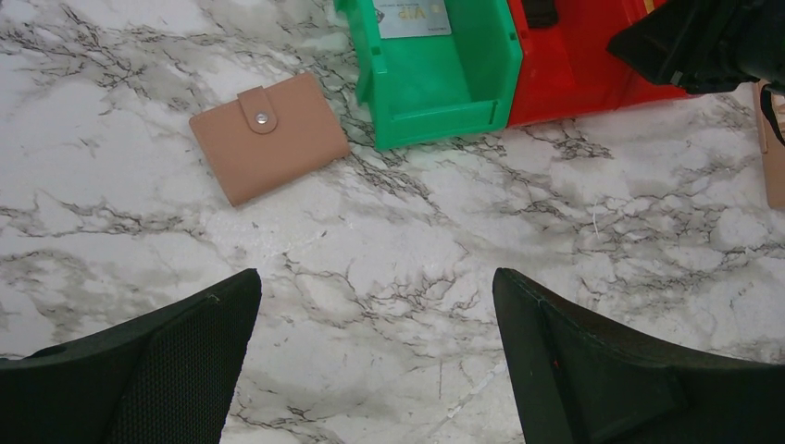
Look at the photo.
<question>Camera-frame coordinates of the silver-grey card (x right, y down, z forward), in millimeters?</question>
<answer>[26, -196, 384]</answer>
